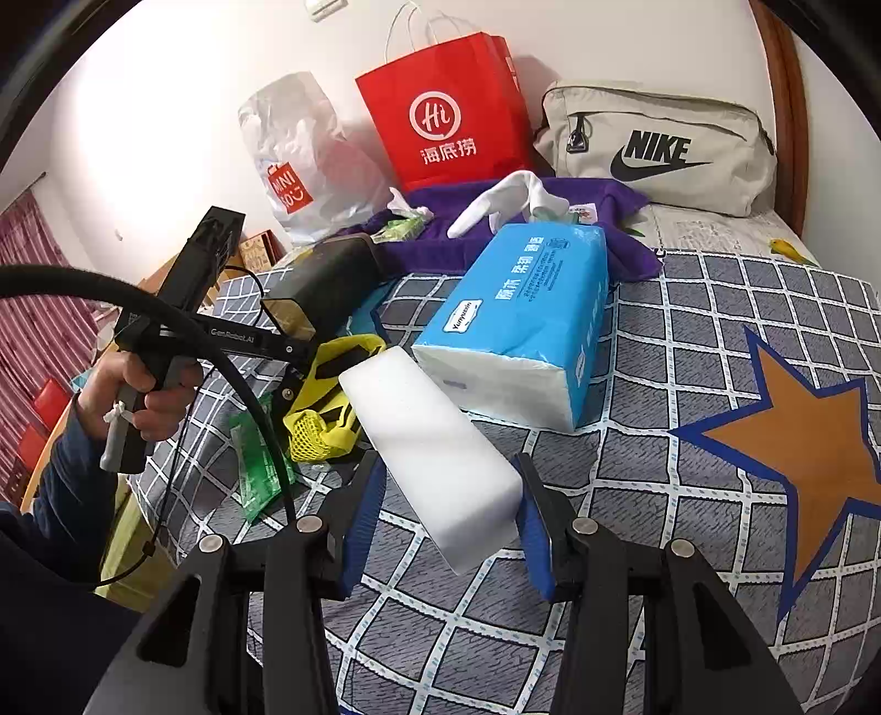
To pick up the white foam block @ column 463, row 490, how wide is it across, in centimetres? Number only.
3.3

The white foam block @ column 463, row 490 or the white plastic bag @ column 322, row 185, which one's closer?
white foam block

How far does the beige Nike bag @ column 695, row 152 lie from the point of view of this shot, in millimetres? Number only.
269

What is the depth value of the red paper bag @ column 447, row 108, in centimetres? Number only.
38.8

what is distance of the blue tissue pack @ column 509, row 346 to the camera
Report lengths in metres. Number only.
0.162

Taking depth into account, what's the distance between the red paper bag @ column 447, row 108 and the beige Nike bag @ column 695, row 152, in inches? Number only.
13.9

